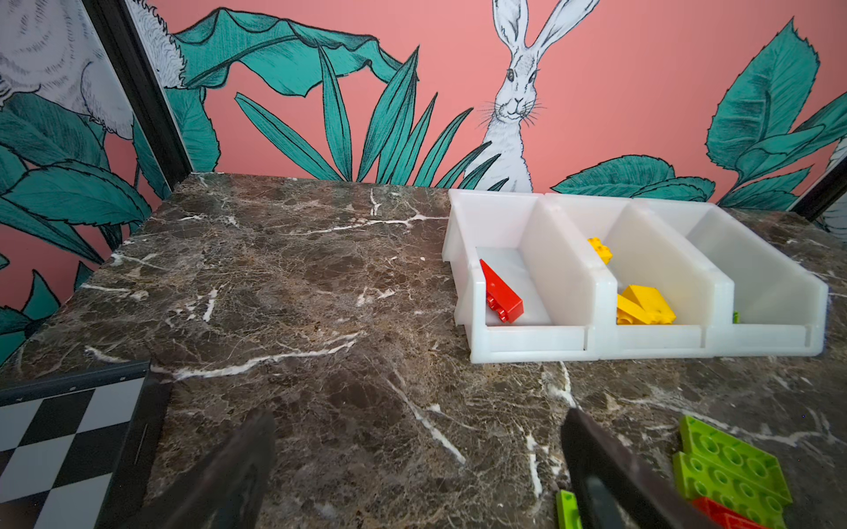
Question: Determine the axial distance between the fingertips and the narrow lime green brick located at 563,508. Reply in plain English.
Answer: 4.5 cm or so.

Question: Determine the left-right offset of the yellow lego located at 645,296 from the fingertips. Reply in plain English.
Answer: Around 25.2 cm right.

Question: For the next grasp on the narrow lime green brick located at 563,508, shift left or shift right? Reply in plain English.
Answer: My answer: right.

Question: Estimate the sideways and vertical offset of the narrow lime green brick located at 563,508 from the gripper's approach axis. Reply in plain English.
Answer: Move the gripper 10.1 cm right and 14.5 cm down.

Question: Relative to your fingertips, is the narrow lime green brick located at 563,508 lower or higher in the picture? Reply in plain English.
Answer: In the picture, the narrow lime green brick located at 563,508 appears lower than the fingertips.

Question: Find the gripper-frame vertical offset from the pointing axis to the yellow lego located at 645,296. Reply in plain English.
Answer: The gripper's vertical error to the yellow lego located at 645,296, expressed in its own frame, is 9.3 cm down.

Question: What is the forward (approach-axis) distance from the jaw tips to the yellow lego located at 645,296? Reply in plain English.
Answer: About 20.3 cm, forward only.

